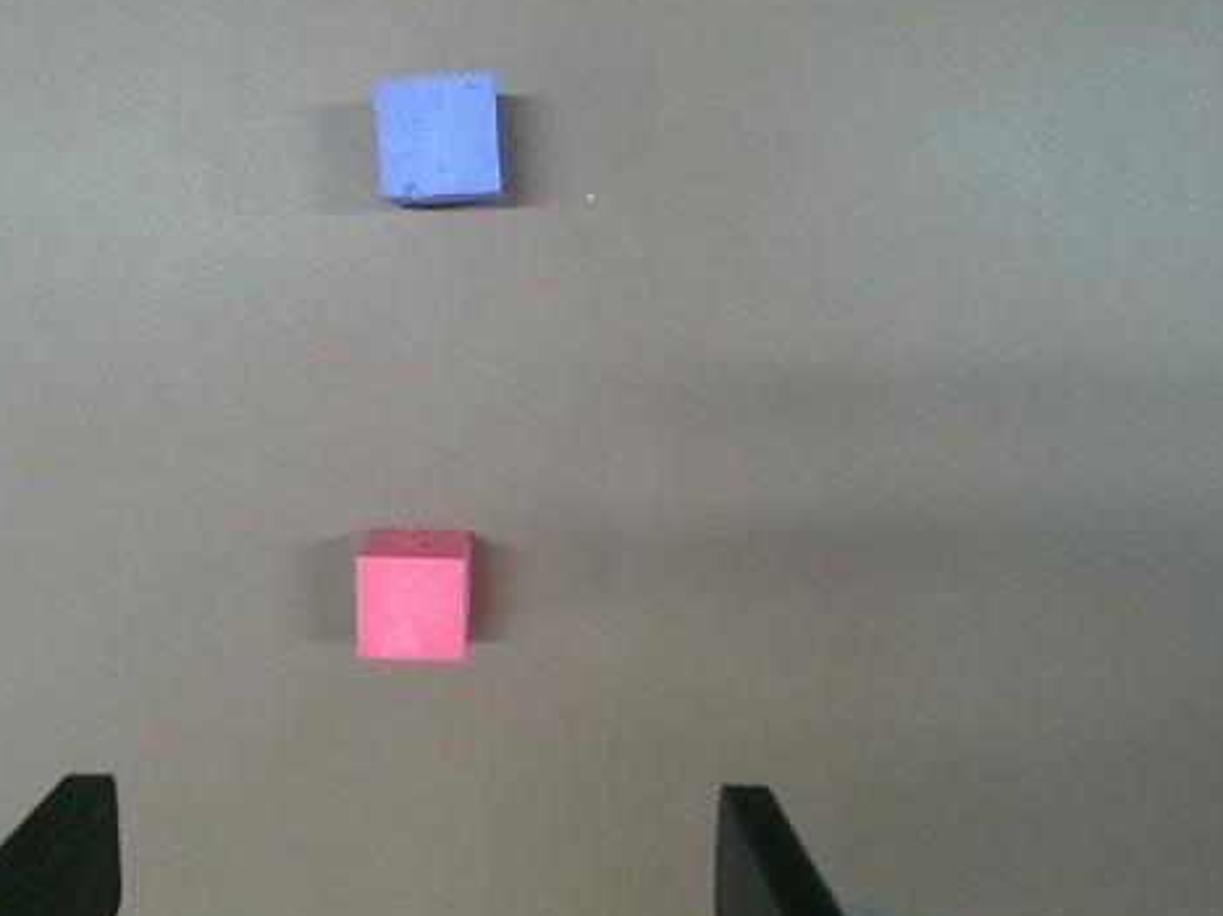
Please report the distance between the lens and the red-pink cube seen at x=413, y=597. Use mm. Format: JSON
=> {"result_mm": 560}
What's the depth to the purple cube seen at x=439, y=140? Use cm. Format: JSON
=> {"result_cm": 51.4}
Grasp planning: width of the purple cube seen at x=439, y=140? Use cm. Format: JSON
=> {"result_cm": 6.4}
